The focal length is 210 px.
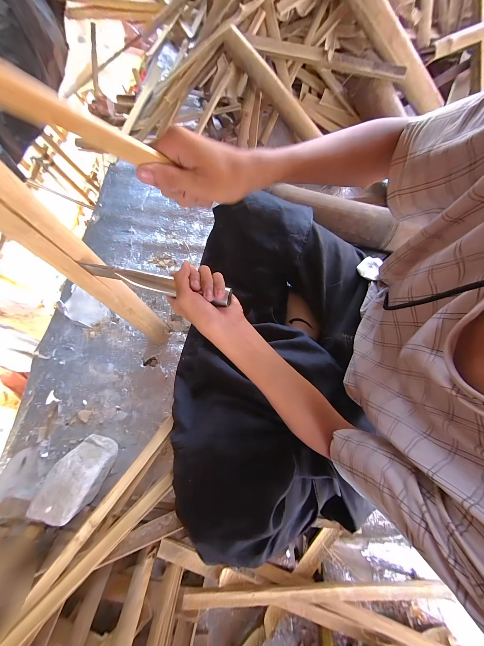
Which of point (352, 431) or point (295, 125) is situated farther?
point (295, 125)

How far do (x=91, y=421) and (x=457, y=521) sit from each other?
0.707m

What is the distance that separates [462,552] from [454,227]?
30.3 centimetres

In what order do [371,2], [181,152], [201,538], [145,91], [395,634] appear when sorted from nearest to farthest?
[181,152]
[201,538]
[395,634]
[371,2]
[145,91]

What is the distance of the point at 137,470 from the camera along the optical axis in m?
0.491

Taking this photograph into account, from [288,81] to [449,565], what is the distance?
1.131 meters

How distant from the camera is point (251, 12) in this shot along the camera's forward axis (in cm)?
63.7

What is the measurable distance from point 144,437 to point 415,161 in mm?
744

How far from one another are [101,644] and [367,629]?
1.566 ft

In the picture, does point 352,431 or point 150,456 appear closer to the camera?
point 352,431

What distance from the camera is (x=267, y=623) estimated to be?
16.47 inches

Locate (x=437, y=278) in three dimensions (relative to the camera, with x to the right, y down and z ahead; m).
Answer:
(0.225, -0.051, 0.246)

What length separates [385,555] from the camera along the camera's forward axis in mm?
439

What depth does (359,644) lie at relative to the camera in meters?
0.413

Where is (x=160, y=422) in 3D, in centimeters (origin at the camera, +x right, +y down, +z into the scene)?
(-21.4, 26.1, 56.5)

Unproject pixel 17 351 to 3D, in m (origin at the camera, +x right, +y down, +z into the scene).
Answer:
(-1.008, 0.129, 0.966)

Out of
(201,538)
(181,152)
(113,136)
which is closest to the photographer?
(113,136)

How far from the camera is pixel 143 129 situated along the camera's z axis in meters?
0.849

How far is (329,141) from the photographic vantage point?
29.8cm

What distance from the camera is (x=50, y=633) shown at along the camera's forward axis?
393 mm

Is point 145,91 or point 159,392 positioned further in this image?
point 145,91

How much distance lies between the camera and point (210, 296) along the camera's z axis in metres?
0.302

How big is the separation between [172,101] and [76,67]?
45.70 inches
